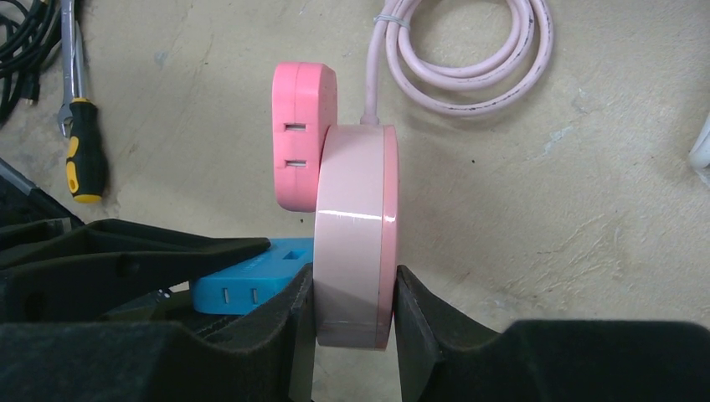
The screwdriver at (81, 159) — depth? approximately 32.8 centimetres
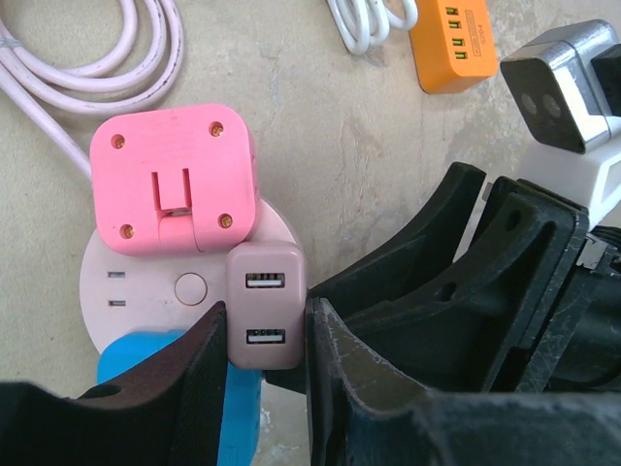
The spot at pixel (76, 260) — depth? approximately 20.2 centimetres
